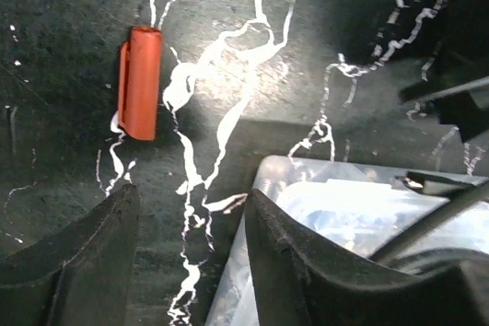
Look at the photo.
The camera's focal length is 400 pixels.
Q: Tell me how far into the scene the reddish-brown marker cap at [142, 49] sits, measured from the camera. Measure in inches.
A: 5.5 inches
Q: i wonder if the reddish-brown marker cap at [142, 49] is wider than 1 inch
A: no
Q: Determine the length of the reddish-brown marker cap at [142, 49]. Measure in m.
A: 0.042 metres
